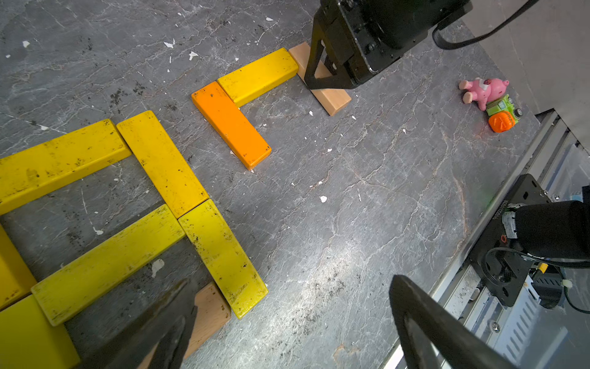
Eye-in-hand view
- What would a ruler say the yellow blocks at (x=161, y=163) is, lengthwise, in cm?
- 9.0 centimetres
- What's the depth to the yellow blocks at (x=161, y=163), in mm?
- 173 millimetres
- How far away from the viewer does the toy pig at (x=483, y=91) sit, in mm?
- 325 millimetres
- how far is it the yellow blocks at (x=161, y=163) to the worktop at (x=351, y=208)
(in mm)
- 189 millimetres
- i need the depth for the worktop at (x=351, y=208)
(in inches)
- 9.0 inches
